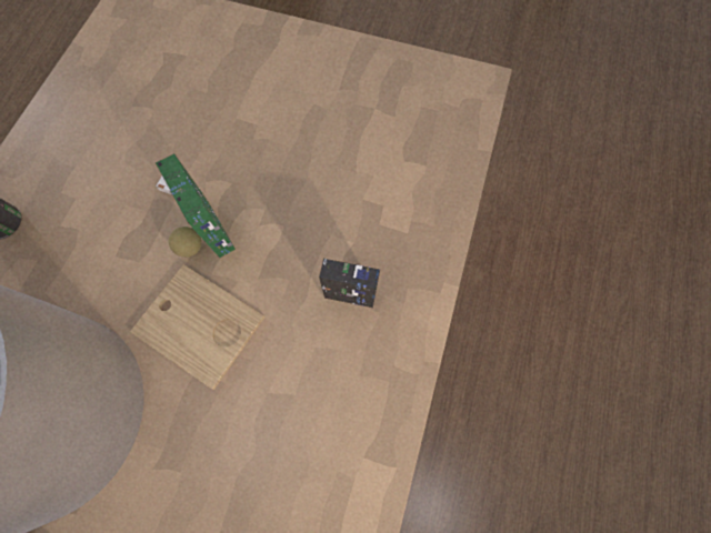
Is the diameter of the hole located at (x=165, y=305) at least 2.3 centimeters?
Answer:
no
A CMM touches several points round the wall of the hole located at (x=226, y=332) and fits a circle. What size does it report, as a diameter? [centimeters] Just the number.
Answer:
3.5
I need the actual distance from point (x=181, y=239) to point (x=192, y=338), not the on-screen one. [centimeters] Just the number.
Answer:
12.3
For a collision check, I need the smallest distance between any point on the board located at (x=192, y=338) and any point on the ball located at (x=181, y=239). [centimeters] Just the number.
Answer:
0.9
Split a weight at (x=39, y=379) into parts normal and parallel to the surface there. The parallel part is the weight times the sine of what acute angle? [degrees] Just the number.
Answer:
90
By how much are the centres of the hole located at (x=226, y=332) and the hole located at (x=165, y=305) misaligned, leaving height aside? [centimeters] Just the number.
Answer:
8.8
